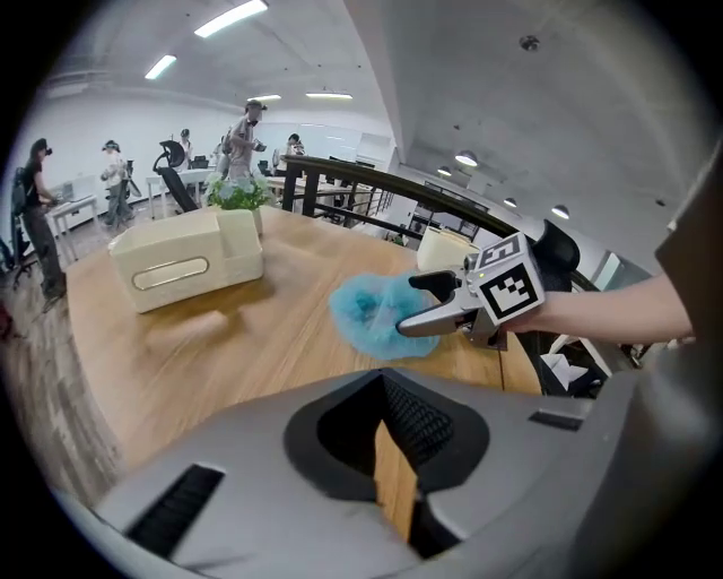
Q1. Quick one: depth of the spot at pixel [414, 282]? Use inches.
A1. Approximately 11.2in

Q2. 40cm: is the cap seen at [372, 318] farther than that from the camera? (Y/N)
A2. N

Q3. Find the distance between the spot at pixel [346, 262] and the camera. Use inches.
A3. Approximately 16.7in

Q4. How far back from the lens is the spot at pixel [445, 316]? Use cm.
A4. Approximately 17.9cm

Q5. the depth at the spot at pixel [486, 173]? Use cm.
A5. Approximately 426.4cm

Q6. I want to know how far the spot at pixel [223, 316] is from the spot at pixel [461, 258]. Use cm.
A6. Approximately 53.2cm

